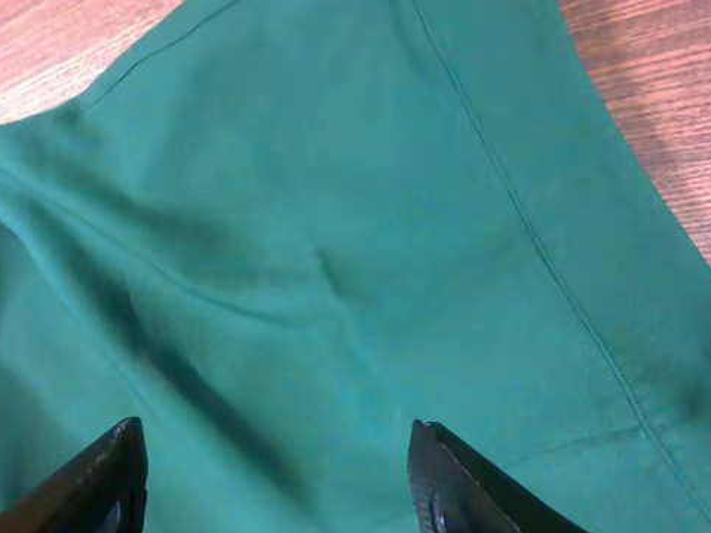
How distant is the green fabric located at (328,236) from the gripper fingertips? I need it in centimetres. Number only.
14.3
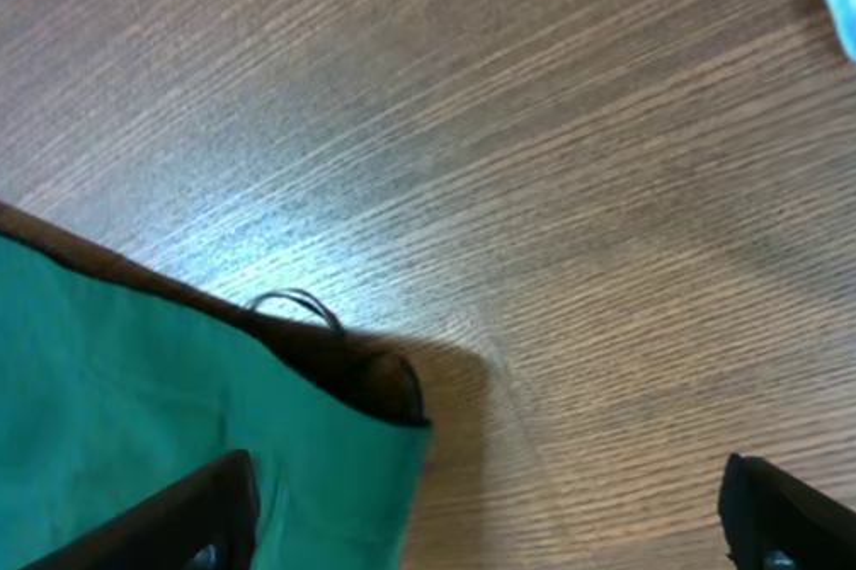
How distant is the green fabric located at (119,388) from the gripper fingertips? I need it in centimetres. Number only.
22.1
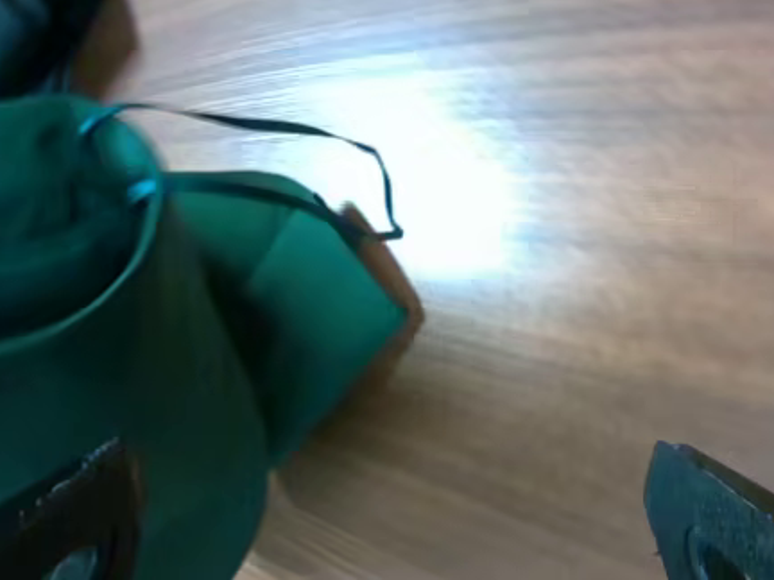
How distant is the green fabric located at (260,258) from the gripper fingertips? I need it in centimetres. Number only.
27.1
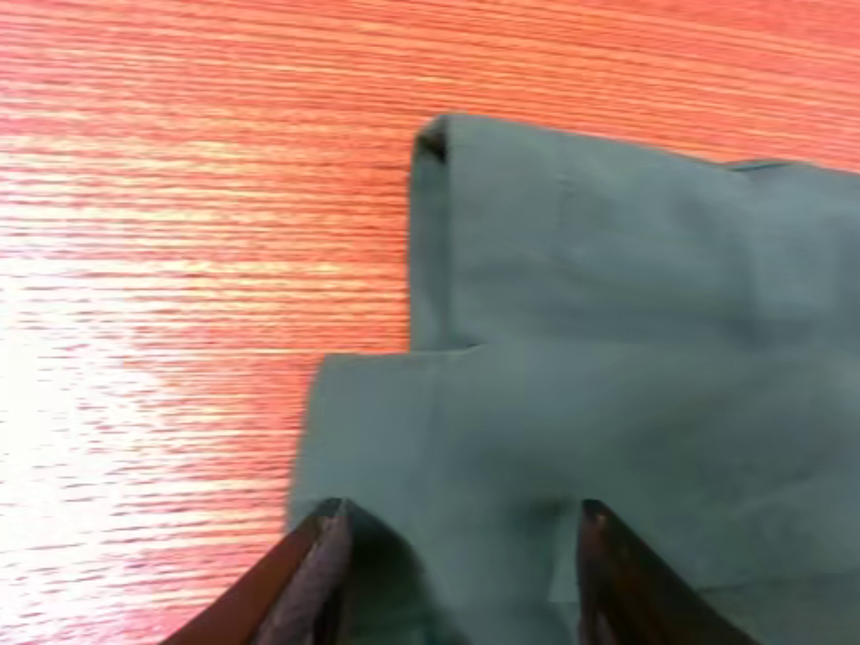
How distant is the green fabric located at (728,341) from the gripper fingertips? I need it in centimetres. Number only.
7.6
